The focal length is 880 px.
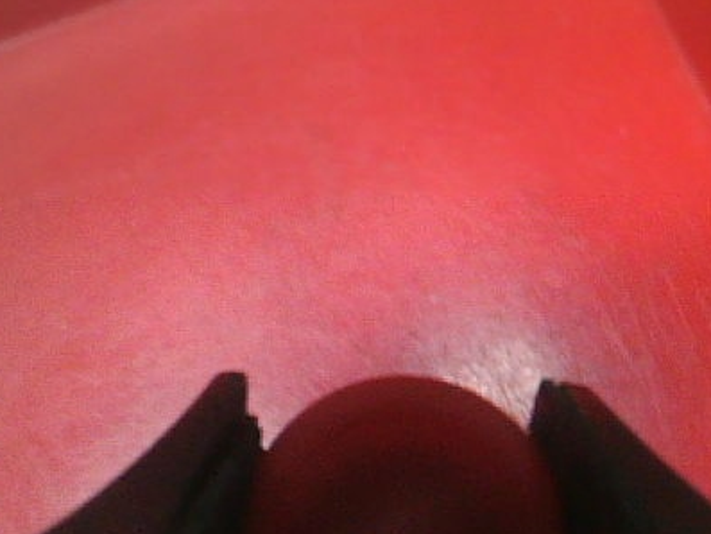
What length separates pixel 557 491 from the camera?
10.8 centimetres

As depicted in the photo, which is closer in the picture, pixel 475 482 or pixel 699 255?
pixel 475 482

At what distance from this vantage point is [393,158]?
21.5 centimetres

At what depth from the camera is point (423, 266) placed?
209 millimetres

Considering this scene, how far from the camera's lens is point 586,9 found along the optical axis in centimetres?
22.0

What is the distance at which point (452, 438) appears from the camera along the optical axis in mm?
102

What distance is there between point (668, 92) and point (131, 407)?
0.15 m

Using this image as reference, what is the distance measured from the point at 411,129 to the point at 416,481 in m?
0.13

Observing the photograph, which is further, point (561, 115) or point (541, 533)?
point (561, 115)

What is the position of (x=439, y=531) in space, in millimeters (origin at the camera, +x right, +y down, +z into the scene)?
(9, 29, 98)

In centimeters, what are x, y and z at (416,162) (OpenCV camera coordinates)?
(1.5, -2.6, 21.5)

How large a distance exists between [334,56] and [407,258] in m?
0.06

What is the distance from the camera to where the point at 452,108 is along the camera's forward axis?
0.22 metres

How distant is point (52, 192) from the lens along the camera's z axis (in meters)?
0.21

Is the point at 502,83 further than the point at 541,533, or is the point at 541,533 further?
the point at 502,83

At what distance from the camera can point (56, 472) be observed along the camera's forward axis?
0.664 feet

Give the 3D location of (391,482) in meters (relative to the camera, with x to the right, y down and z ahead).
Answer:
(0.004, 0.024, 0.100)

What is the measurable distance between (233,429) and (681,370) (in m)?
0.13

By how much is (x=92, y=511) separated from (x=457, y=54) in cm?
16.2

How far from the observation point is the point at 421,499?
0.324ft
